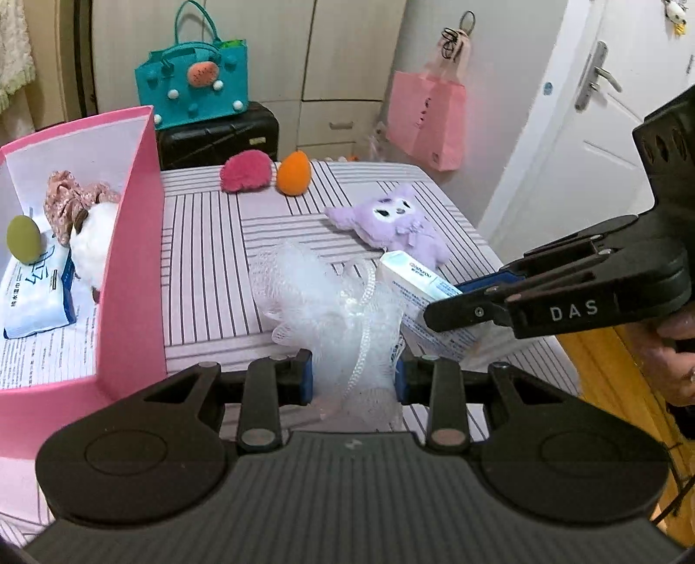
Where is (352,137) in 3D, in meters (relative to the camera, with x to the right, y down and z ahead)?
(0.010, -0.520, 1.210)

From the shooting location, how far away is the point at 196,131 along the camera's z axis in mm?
713

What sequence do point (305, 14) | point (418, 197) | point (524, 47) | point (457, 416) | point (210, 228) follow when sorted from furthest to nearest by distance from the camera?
point (305, 14) > point (524, 47) > point (418, 197) > point (210, 228) > point (457, 416)

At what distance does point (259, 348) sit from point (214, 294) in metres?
0.061

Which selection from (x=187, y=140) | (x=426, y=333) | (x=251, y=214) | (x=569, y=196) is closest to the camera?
(x=426, y=333)

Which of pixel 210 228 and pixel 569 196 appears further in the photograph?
pixel 569 196

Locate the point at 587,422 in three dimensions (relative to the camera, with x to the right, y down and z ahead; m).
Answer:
(0.053, 0.035, 0.052)

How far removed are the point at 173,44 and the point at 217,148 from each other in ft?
1.202

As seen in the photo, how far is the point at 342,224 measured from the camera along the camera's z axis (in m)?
0.305

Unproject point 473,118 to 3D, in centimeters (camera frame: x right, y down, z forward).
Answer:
(33.4, -40.9, 76.7)

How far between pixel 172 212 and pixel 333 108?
95.3 centimetres

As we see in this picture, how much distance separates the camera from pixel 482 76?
2.292ft

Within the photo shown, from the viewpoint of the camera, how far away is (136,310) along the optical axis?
14.5 centimetres

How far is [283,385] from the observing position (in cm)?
9.6

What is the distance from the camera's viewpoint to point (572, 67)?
52.4 cm

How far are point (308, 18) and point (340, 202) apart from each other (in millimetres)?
834

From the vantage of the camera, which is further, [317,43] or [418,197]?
[317,43]

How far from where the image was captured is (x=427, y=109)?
33.33 inches

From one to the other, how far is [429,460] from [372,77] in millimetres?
1240

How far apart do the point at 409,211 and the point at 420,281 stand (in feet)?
0.431

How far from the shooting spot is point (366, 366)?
4.70 inches

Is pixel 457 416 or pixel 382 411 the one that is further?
pixel 382 411

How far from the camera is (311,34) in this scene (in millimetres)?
827
